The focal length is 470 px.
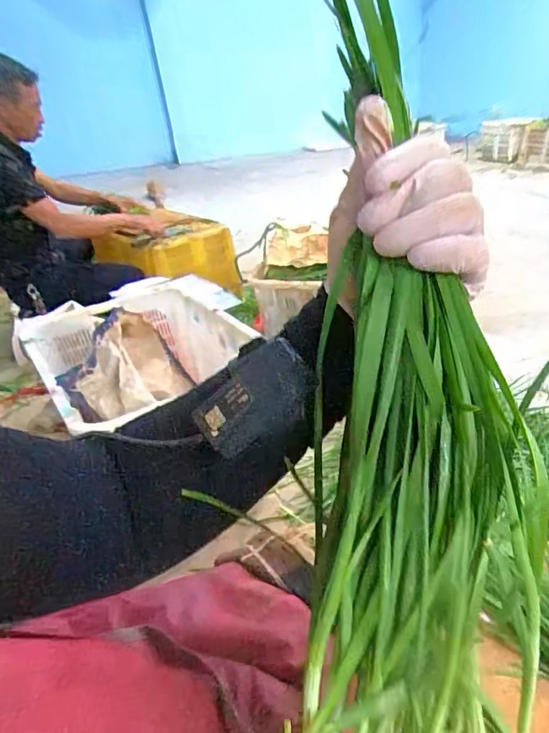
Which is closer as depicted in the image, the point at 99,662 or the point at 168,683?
the point at 99,662

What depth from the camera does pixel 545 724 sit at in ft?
1.44

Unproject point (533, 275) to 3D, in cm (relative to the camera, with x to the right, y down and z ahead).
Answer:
(108.4, -36.9, 188.7)

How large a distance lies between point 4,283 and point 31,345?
109.4 centimetres

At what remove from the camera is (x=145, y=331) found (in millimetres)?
1275

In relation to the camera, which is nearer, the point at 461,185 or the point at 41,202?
the point at 461,185

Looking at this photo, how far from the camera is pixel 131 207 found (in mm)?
2075

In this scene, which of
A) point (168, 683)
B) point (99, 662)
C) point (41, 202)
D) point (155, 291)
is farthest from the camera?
point (41, 202)

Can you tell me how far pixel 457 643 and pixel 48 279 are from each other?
223.3 centimetres

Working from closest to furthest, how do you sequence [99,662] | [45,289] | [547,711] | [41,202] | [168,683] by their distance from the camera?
[99,662]
[168,683]
[547,711]
[41,202]
[45,289]

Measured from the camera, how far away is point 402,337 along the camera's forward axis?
0.25 meters

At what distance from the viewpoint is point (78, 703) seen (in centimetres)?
21.3

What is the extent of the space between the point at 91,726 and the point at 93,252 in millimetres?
1988

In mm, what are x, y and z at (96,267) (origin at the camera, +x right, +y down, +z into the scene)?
(-687, -375, 2079)

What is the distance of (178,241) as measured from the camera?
1.91 metres

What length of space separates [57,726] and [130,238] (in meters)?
1.86

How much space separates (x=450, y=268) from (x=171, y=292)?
1301 millimetres

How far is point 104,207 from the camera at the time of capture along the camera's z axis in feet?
6.75

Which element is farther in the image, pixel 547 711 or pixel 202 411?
pixel 547 711

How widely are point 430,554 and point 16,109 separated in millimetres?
2086

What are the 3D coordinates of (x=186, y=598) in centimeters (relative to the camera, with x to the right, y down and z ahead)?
(-7.8, 21.6, 42.9)

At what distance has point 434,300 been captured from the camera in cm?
24.8

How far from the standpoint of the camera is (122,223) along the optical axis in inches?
73.73
